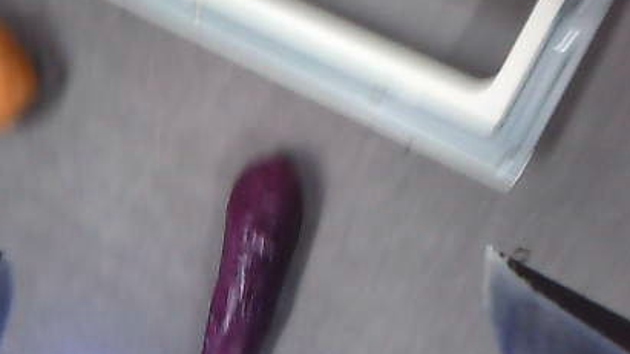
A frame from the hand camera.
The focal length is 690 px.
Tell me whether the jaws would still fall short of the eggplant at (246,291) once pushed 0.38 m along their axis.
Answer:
no
